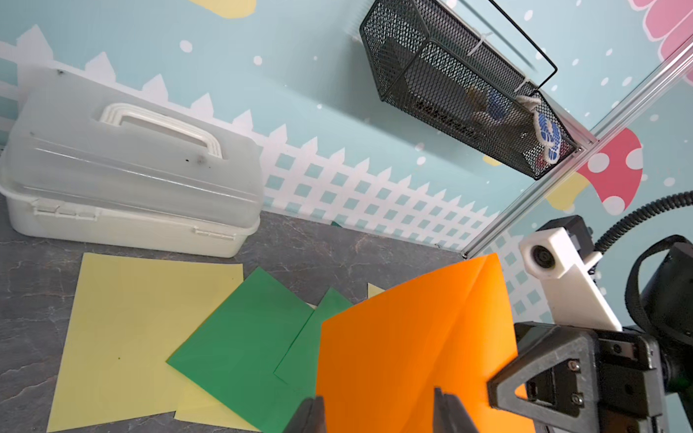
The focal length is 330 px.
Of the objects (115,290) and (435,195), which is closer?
(115,290)

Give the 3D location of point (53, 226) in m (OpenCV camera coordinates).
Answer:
(-0.331, 0.012, 0.406)

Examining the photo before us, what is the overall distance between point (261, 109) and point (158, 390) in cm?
38.9

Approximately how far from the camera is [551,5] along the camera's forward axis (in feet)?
1.787

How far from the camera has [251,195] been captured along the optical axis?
0.466m

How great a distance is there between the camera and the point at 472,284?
0.218 meters

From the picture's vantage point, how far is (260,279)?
1.767ft

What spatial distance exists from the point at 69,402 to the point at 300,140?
1.451 feet

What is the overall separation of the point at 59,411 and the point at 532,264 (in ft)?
1.471

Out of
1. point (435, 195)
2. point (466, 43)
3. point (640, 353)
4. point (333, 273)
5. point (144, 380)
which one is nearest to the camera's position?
point (640, 353)

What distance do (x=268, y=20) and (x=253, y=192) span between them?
8.60 inches

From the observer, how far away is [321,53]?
514mm

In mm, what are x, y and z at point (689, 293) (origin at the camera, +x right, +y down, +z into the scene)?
(242, 51, 210)

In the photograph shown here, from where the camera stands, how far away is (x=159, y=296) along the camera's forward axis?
442 millimetres

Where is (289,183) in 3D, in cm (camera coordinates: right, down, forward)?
(-10.8, -6.0, 66.6)

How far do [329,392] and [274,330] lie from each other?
266 mm

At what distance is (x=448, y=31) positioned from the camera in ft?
1.618

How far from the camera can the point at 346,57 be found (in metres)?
0.528

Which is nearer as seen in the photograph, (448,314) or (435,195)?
(448,314)

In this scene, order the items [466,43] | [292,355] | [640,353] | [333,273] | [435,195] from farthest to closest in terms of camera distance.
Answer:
[435,195], [333,273], [466,43], [292,355], [640,353]

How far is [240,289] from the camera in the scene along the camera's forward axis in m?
0.509

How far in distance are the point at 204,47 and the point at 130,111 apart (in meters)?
0.124

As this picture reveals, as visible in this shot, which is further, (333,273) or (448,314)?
(333,273)
